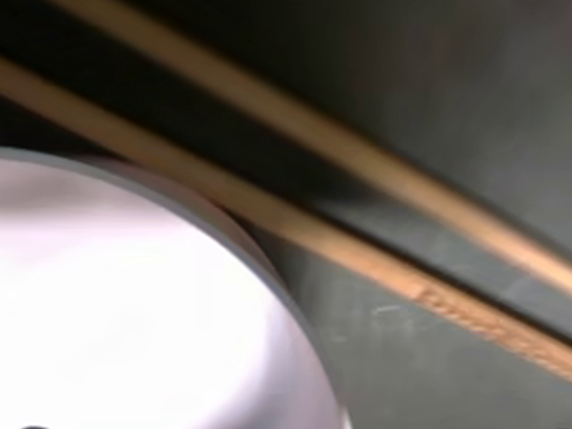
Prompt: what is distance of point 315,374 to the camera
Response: About 15.0 cm.

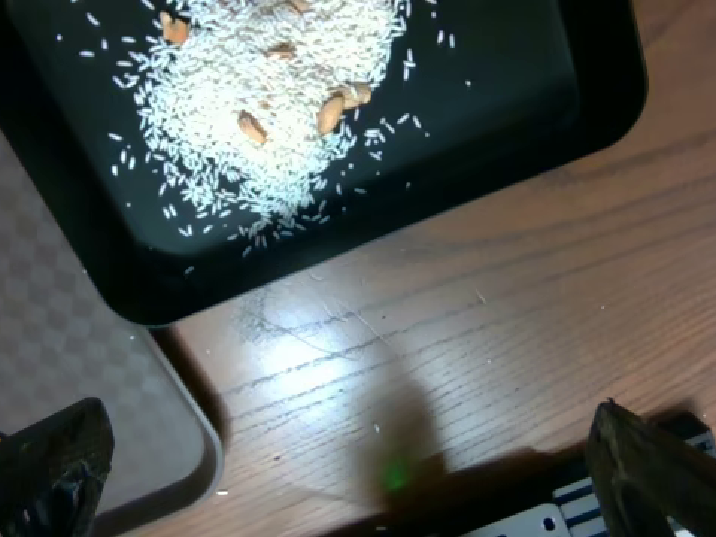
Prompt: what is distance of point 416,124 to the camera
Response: About 25.4 cm.

